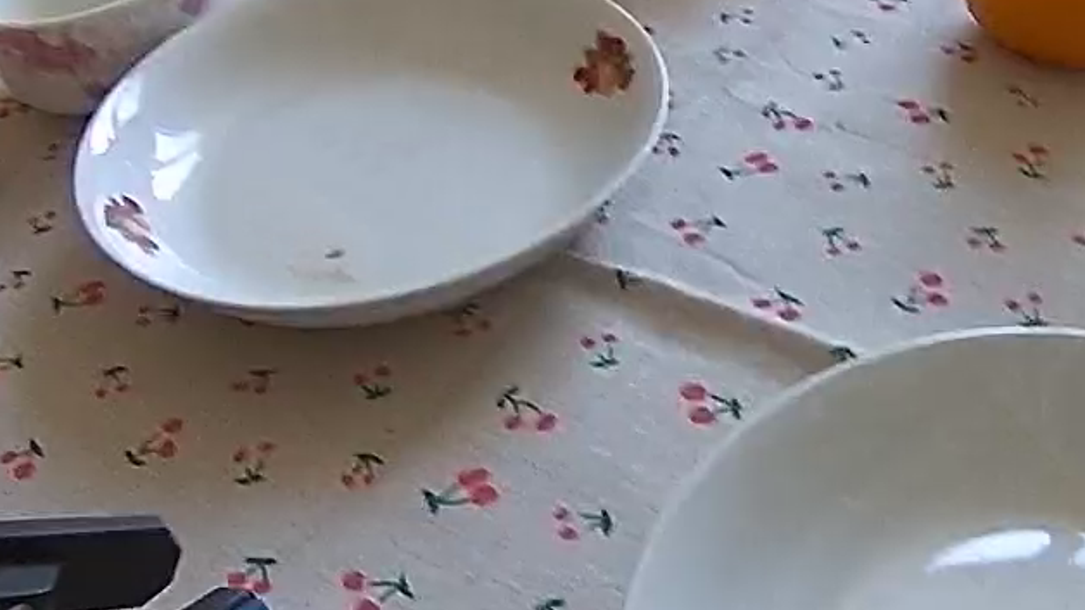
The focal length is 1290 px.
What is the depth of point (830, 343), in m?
0.342
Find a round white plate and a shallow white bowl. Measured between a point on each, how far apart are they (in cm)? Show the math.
Round white plate: pixel (370, 137), depth ≈ 42.0 cm
Shallow white bowl: pixel (82, 35), depth ≈ 39.1 cm
Difference in the image plane ≈ 10.3 cm
Depth difference = 42.0 − 39.1 = 2.9 cm
Straight-line distance = √(difference in the image plane² + depth difference²) = √(10.3² + 2.9²) = 10.7 cm
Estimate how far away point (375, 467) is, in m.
0.318
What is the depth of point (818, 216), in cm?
38.9
